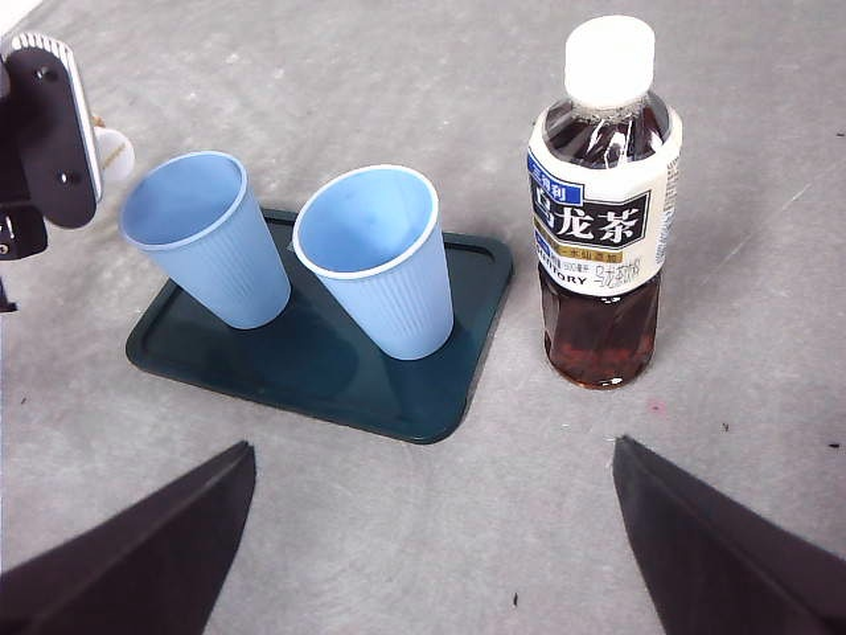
Question: Which way in the image would the blue cup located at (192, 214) need to slide to cover the white cap located at (610, 53), left or right?
Answer: Right.

Question: If someone at the camera is told to take the leftmost of the two, which do they pick, the dark tea bottle located at (606, 144) or the blue cup?
Answer: The blue cup.

Question: If the image were displayed upside down on a monitor, which of the white cap located at (610, 53) or the blue cup would a viewer see further up the screen?
Answer: The blue cup.

Question: Sweeping upward from the bottom border of the picture, would the blue cup be reached after the white cap located at (610, 53)?
Answer: No.

Question: If you covered the right half of this photo with your hand, would most of the dark tea bottle located at (606, 144) still be visible?
Answer: No.

Question: Were the white cap located at (610, 53) exchanged with an item placed at the very middle of the picture, in which direction, right or left, would the item be carried?
Answer: Right.

